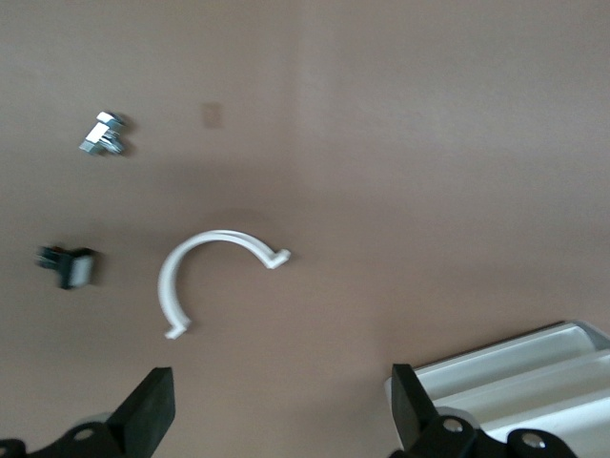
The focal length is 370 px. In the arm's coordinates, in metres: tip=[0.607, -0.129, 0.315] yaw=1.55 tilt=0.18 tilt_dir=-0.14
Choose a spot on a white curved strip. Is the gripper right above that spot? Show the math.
White curved strip: at (268, 257)
Spot straight below the gripper: (305, 215)
Offset right in the picture: about -0.047 m
Offset up in the picture: about -0.050 m
Picture right, in the arm's axes = (cos(yaw), sin(yaw)) = (cos(1.55), sin(1.55)) = (0.021, 1.000)
Picture up, in the arm's axes = (-sin(yaw), cos(yaw)) = (-1.000, 0.021)
Move = offset right * picture right + offset up * picture up = -0.047 * (0.021, 1.000) + (-0.050) * (-1.000, 0.021) = (0.049, -0.048) m
Goal = tip + move = (0.607, -0.129) + (0.049, -0.048) = (0.656, -0.177) m
Distance to move = sqrt(0.049^2 + (-0.048)^2) = 0.069 m
Lined up (within 0.02 m)? 0.069 >= 0.02, so no
